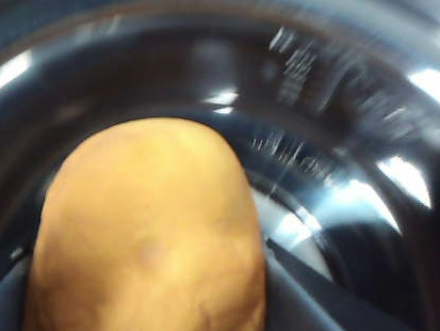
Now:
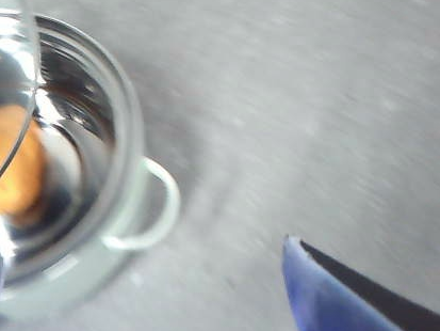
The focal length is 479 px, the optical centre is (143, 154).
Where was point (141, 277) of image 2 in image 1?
out of view
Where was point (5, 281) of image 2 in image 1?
on the gripper
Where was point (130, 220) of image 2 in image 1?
out of view
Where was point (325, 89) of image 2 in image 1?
out of view
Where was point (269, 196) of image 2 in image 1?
out of view
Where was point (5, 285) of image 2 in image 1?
on the gripper
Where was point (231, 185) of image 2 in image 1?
out of view
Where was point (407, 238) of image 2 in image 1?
out of view
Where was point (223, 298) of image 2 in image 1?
out of view
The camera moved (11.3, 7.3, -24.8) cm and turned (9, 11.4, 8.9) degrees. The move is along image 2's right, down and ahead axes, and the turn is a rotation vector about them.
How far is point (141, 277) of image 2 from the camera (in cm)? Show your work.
In image 1: out of view, so can't triangulate
Depth ≈ 44.6 cm
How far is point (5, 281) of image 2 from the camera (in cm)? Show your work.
In image 1: it moves with the camera, so can't triangulate
Depth ≈ 10.1 cm
